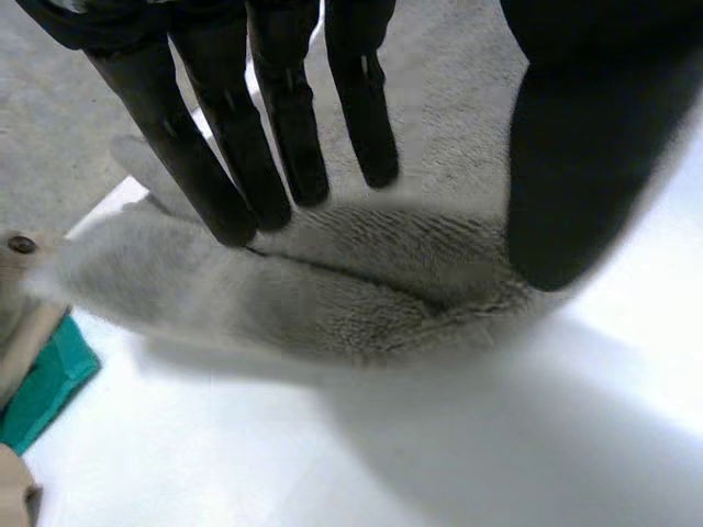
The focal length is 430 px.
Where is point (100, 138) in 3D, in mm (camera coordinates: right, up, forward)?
(-325, 165, 551)

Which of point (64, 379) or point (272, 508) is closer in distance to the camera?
point (272, 508)

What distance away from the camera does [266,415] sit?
19.8 centimetres

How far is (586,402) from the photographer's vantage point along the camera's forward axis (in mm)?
149

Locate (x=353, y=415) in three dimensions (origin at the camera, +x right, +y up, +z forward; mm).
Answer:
(0, -62, 180)

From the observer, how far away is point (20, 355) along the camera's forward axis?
0.310 metres

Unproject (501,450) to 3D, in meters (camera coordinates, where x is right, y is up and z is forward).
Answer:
(0.052, -0.064, 0.149)

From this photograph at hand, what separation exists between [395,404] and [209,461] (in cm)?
9.2

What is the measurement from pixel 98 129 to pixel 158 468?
0.494 meters

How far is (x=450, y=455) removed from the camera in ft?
0.504

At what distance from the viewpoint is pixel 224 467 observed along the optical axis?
19.1 centimetres

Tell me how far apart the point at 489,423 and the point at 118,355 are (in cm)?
23.8

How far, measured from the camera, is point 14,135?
49.9 cm

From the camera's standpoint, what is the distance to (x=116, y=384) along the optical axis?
0.261m

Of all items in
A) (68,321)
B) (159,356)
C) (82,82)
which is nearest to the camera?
(159,356)

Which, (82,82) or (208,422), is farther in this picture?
(82,82)

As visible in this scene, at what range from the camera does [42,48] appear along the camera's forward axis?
49.1 centimetres

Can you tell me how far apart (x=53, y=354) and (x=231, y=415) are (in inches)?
7.34

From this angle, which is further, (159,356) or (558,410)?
(159,356)

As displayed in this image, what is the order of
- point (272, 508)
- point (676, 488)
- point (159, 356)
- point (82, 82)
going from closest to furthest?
point (676, 488)
point (272, 508)
point (159, 356)
point (82, 82)

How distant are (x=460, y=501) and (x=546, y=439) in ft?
0.118

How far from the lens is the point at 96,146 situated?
1.808 feet

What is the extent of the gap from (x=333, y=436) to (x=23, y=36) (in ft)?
1.877
